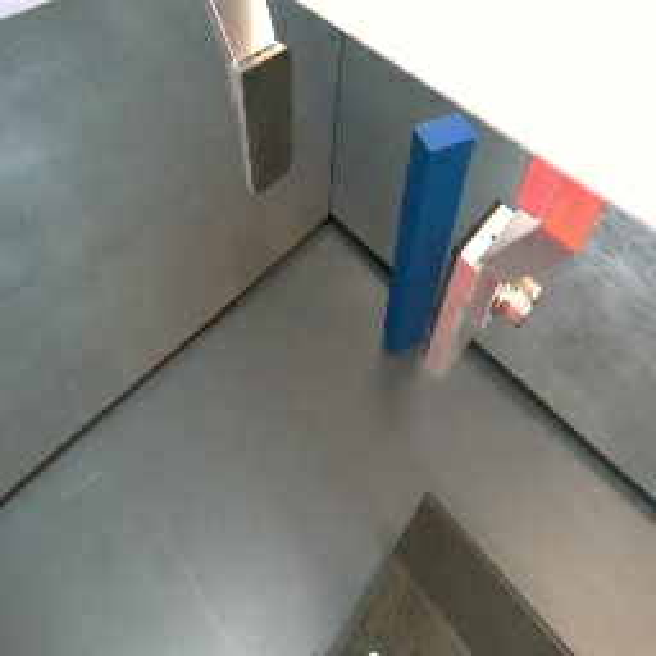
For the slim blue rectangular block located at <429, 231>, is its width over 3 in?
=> no
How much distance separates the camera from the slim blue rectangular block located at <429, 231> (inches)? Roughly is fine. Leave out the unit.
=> 10
